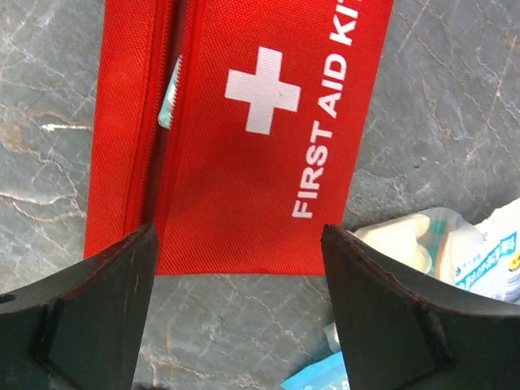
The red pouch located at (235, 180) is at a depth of 16.7 cm.
